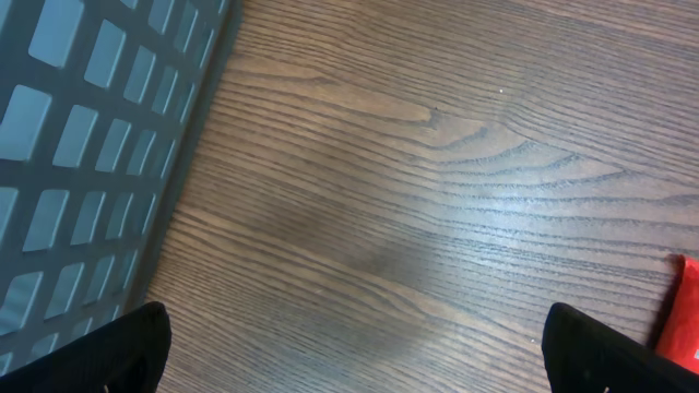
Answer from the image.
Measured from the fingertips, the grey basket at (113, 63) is 148 mm away.
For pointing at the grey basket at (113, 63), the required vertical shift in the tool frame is up.
